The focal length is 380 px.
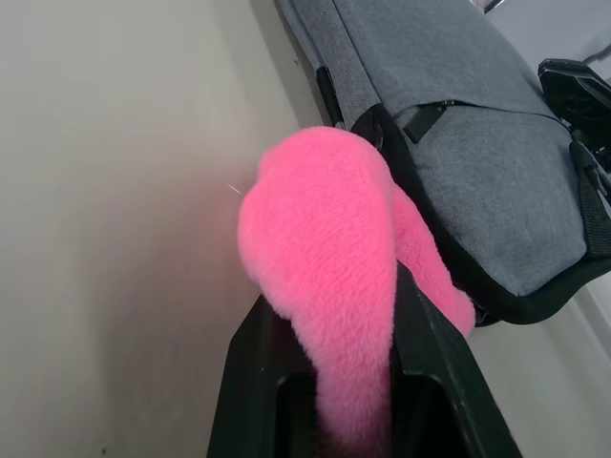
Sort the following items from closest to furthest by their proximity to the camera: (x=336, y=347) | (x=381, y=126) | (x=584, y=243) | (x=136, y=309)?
(x=336, y=347) → (x=136, y=309) → (x=381, y=126) → (x=584, y=243)

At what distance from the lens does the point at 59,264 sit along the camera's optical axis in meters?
0.092

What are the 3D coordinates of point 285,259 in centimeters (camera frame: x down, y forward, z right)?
(0.6, 6.6, -0.4)

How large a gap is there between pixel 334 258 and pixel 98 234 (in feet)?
0.233

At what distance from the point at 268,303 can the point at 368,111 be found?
0.119 meters

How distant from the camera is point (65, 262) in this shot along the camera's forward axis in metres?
0.093

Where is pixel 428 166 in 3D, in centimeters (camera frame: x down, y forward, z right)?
(-2.5, 15.5, 5.0)

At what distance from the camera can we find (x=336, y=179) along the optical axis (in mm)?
74

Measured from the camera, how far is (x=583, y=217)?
0.660ft

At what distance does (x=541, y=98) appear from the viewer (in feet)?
0.855

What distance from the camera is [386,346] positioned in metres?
0.058

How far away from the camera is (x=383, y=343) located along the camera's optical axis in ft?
0.190

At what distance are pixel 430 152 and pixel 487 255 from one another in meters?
0.048

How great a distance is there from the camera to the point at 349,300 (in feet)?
0.196

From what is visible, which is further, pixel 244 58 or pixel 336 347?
pixel 244 58

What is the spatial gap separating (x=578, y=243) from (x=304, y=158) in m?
0.182

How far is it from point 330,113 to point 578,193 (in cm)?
14.8

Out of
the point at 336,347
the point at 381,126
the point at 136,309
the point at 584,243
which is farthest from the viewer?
the point at 584,243

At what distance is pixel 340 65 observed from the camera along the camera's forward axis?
175mm

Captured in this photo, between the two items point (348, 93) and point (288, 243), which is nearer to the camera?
point (288, 243)

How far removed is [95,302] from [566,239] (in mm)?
205

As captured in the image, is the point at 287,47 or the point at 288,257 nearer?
the point at 288,257

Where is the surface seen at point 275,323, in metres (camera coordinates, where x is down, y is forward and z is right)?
(0.016, 0.062, -0.005)
